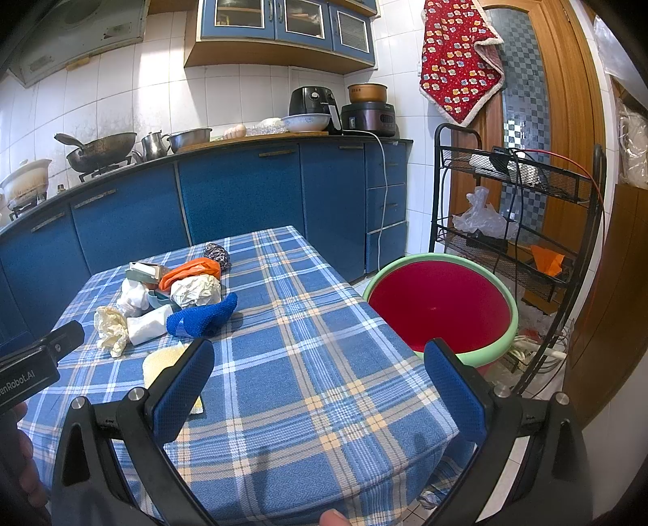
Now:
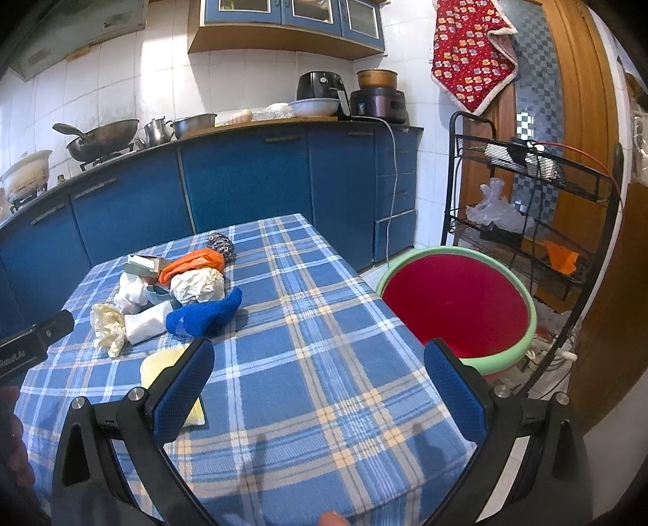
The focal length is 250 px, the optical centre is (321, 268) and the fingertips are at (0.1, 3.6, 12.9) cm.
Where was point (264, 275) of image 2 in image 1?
[257, 282]
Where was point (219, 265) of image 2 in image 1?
[216, 272]
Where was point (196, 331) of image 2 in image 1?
[195, 331]
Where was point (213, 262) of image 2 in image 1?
[210, 269]
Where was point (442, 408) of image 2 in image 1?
[422, 397]
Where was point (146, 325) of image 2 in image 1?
[147, 327]
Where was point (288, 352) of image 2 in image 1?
[280, 349]
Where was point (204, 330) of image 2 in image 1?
[202, 330]
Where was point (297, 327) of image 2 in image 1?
[288, 327]
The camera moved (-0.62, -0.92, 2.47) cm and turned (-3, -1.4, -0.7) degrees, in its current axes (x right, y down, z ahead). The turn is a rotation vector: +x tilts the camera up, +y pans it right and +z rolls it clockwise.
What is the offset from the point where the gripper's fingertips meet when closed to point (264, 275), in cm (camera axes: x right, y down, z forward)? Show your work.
In image 1: (257, 282)
Lens distortion: small
Without the rotation = (257, 282) rotated by (3, 1.4, 0.7) degrees = (263, 268)
Parallax in y = 268 − 275 = -7 px, too small to triangulate
Depth ≈ 34.1 cm
Right of the camera = (x − centre x) × depth / focal length = (264 − 321) × 34.1 / 250 = -7.8 cm
Down from the camera = (y − centre y) × depth / focal length = (275 − 268) × 34.1 / 250 = 1.0 cm
From the fingertips = (right, down, depth) − fingertips = (-7.8, 1.0, 34.1) − (0.1, 3.6, 12.9) = (-7.9, -2.6, 21.2) cm
Between the fingers? no
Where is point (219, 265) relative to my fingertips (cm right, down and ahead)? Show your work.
In image 1: (216, 272)
Lens distortion: small
Without the rotation = (216, 272) rotated by (3, 1.4, 0.7) degrees = (223, 258)
Parallax in y = 258 − 265 = -7 px, too small to triangulate
Depth ≈ 29.9 cm
Right of the camera ≈ -13.0 cm
Down from the camera ≈ -0.3 cm
From the fingertips = (right, down, depth) − fingertips = (-13.0, -0.3, 29.9) − (0.1, 3.6, 12.9) = (-13.1, -3.9, 17.0) cm
Between the fingers? no
